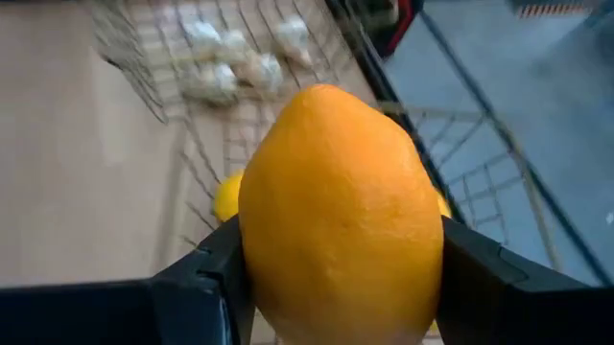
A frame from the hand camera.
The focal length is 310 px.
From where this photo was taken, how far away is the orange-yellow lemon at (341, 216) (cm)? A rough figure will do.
~7 cm
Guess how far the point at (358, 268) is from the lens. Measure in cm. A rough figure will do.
~7 cm
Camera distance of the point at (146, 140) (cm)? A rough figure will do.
~34 cm
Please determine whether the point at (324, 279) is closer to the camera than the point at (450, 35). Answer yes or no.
yes
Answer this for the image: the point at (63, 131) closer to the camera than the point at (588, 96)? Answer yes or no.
yes
